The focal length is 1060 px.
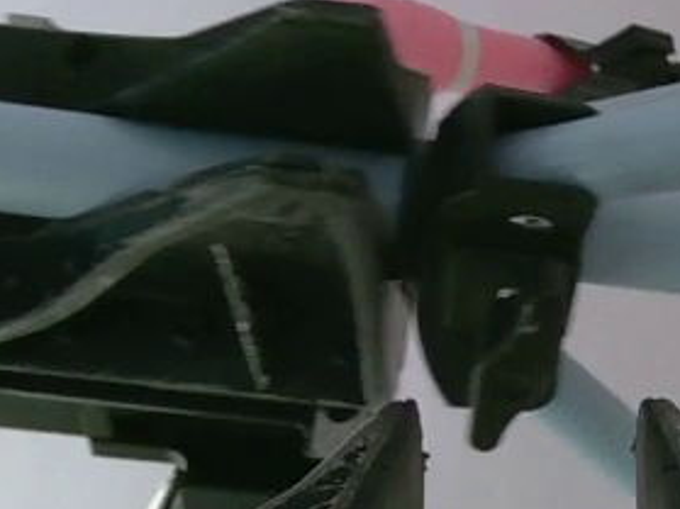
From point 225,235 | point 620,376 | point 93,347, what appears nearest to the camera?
point 225,235

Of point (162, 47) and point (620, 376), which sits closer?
point (162, 47)

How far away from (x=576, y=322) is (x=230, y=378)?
58.4 cm

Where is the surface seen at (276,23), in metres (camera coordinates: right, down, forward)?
(-0.008, -0.031, 0.148)

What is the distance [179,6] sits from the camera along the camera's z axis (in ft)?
2.515

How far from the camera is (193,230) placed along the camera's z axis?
0.157 meters

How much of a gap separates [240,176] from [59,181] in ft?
0.168

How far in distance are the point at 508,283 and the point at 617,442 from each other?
0.042m

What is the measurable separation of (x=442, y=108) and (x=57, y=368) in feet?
1.081

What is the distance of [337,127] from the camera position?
6.87 inches

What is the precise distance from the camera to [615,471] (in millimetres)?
183

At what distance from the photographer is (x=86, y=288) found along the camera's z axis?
180mm

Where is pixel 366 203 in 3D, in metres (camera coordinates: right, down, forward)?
(0.004, -0.007, 0.146)

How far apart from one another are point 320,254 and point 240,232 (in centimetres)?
1.2

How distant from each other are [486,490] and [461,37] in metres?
0.401

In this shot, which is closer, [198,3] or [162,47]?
[162,47]

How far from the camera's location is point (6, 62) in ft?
0.704

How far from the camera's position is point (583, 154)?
0.499 feet

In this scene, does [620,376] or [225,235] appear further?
[620,376]

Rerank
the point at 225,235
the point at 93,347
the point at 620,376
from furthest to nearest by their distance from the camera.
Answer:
1. the point at 620,376
2. the point at 93,347
3. the point at 225,235

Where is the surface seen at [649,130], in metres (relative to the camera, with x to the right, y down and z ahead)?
(0.045, -0.018, 0.148)

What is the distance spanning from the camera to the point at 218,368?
0.670 feet

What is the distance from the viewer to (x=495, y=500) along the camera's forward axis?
778mm
